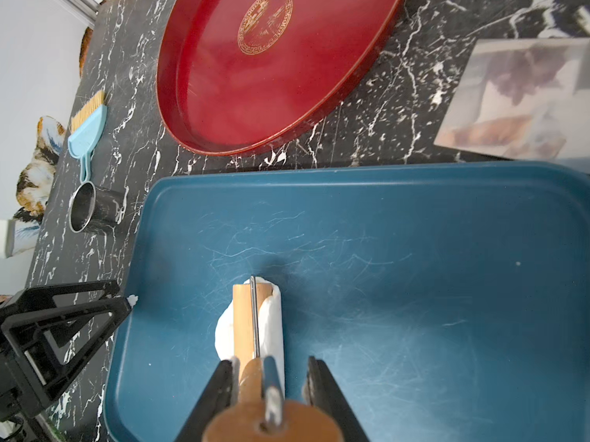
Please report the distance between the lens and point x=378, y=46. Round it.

21 centimeters.

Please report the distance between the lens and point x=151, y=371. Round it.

26 centimeters.

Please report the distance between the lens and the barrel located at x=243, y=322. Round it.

17 centimeters.

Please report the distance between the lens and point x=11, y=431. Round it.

36 centimeters.

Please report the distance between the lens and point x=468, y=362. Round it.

15 centimeters.

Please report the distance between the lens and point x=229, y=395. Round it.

7 centimeters.

